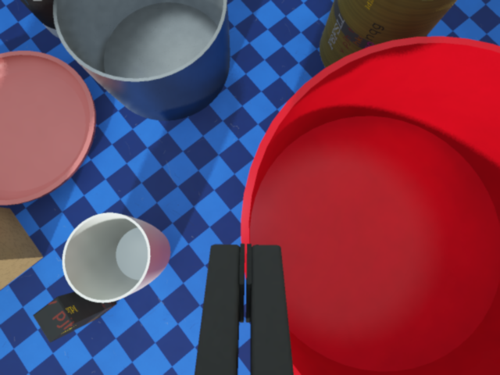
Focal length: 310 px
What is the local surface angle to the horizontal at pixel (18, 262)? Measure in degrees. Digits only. 90
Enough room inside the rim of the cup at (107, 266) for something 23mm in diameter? yep
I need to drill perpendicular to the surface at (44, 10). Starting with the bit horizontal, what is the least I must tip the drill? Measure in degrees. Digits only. 0
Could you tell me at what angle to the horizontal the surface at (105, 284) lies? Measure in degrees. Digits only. 86
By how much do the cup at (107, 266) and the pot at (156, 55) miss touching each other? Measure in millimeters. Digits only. 85
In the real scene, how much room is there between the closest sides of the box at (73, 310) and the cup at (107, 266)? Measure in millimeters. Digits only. 13
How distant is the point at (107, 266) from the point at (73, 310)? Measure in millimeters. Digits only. 42
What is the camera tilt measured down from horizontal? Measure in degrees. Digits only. 80
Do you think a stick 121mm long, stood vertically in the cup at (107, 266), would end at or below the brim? nope
